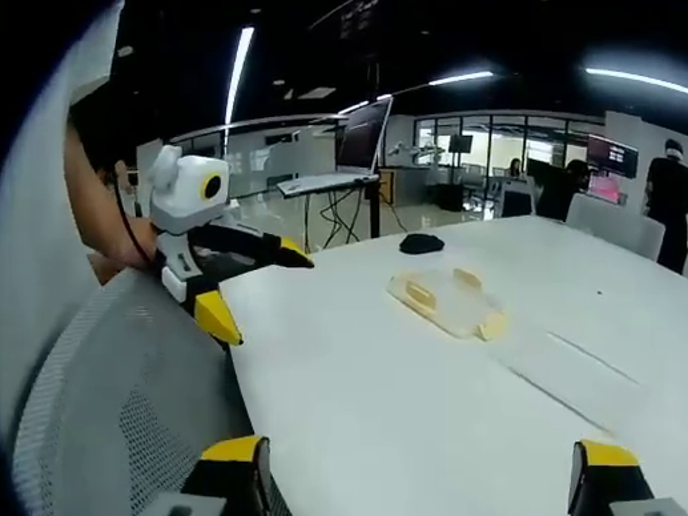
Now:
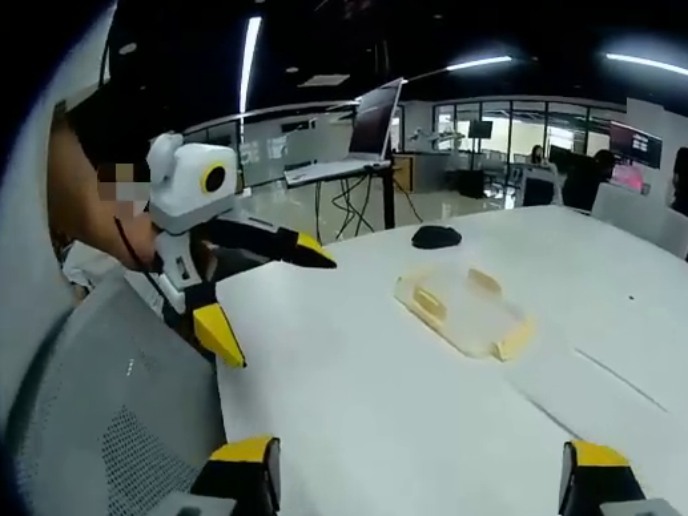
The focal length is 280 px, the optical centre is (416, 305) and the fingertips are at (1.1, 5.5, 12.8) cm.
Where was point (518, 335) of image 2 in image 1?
[496, 320]
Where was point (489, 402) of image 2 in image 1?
[476, 372]
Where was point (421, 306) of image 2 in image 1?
[413, 298]
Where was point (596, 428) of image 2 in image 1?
[575, 396]
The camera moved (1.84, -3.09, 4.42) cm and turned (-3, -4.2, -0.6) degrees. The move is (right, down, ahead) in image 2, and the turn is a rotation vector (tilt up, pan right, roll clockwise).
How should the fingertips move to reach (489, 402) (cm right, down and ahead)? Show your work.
Same point in image 1: (476, 372)
Lens distortion: too large to triangulate
Depth by eye ≈ 24.0 cm
Right of the camera ≈ 6.7 cm
Down from the camera ≈ 8.8 cm
From the fingertips = (right, down, depth) - fingertips = (6.7, 8.8, 24.0) - (1.1, 5.5, 12.8) = (5.6, 3.3, 11.2) cm
Between the fingers? no
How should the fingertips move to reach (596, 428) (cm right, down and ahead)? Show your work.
Same point in image 1: (575, 396)
Lens distortion: too large to triangulate
Depth by eye ≈ 20.3 cm
Right of the camera ≈ 16.8 cm
Down from the camera ≈ 11.5 cm
From the fingertips = (right, down, depth) - fingertips = (16.8, 11.5, 20.3) - (1.1, 5.5, 12.8) = (15.7, 6.0, 7.5) cm
Between the fingers? no
